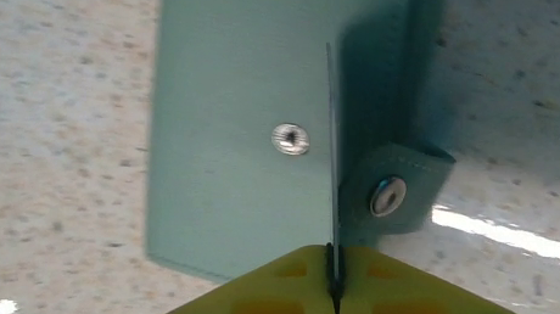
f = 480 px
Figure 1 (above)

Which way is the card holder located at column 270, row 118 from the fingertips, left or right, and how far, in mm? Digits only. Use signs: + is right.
-18
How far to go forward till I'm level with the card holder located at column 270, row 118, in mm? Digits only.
47
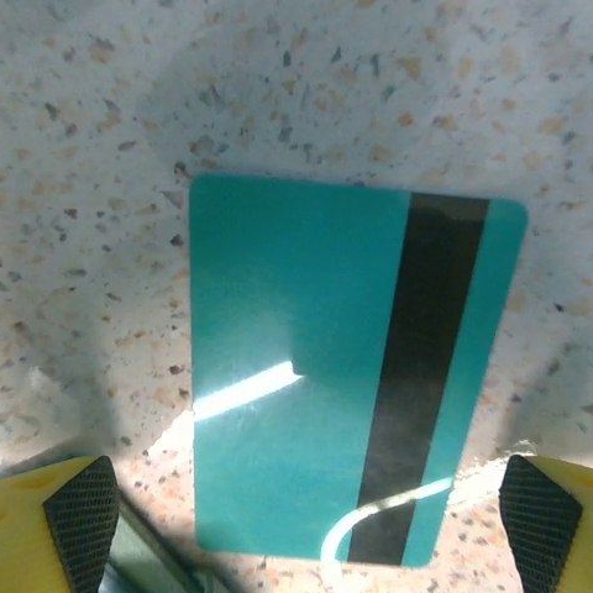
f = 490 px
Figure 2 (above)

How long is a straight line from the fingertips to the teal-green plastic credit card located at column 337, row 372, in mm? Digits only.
22
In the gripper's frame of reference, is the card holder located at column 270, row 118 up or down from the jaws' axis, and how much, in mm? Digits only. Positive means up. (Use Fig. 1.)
+9
